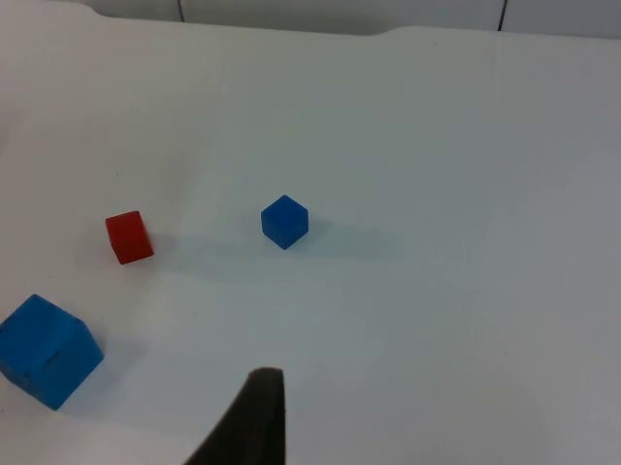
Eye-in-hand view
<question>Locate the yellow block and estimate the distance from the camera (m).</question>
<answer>not in view</answer>
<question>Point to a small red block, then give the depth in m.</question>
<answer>(129, 237), 0.481 m</answer>
